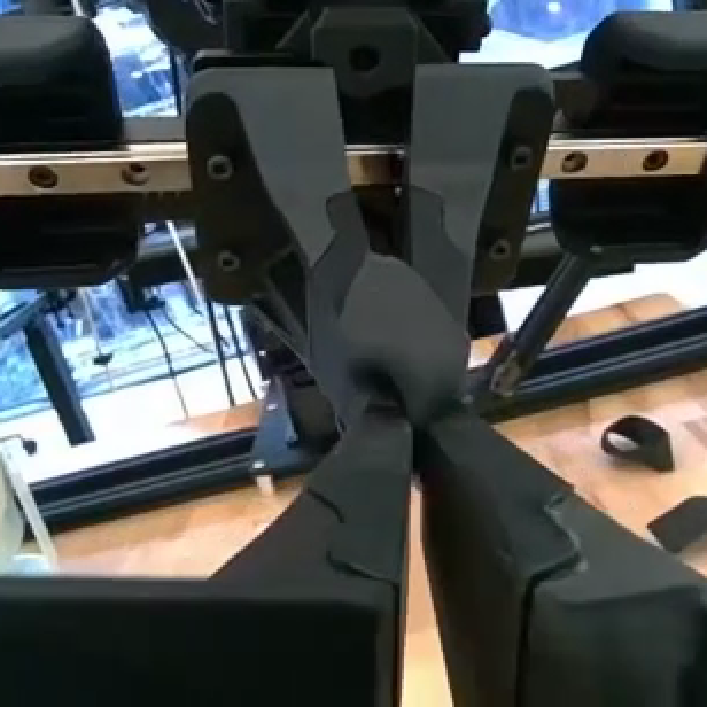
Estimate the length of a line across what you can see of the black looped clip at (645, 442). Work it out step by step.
True size ≈ 5.1 cm
Endpoints: (603, 429), (671, 451)
Apparent size = √((671 - 603)² + (451 - 429)²) = 71 px
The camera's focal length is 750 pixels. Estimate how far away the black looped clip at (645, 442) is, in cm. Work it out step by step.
Distance from the camera = focal length · true size / apparent size = 750 · 5.1 / 71 = 53.9 cm
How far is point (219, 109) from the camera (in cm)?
14.4
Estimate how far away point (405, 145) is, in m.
0.16
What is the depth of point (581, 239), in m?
0.19
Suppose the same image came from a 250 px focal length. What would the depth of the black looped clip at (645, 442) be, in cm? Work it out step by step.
Distance from the camera = focal length · true size / apparent size = 250 · 5.1 / 71 = 18.0 cm
